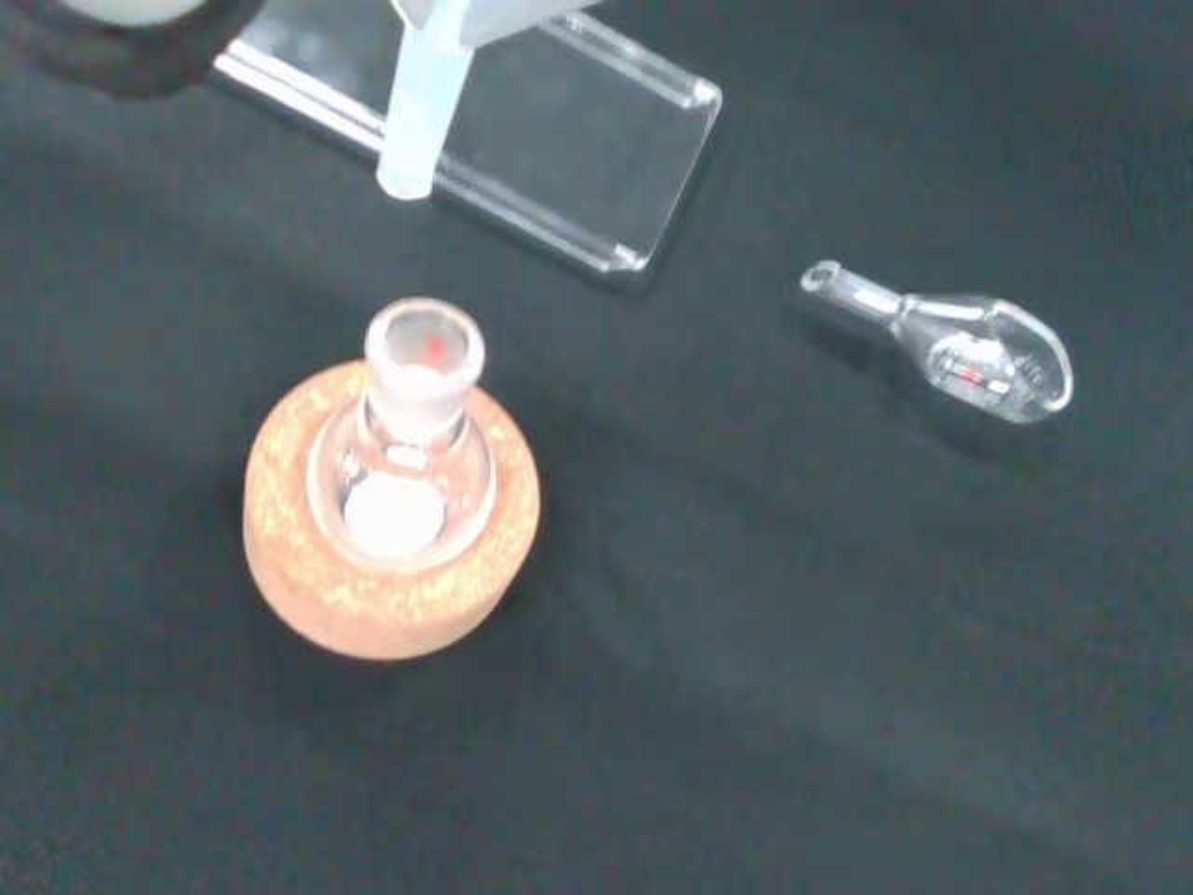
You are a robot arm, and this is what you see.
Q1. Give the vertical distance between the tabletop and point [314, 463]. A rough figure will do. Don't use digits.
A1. Three centimetres.

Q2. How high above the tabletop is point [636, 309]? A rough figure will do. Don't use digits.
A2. Zero centimetres.

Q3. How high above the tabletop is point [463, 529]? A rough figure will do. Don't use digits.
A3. Three centimetres.

